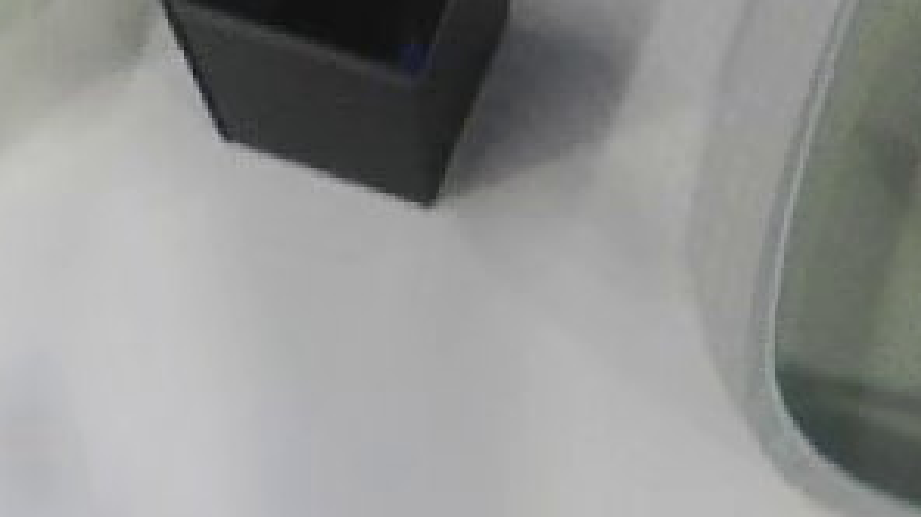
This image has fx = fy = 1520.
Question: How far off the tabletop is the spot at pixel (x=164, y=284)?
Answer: Its height is 0.0 cm.

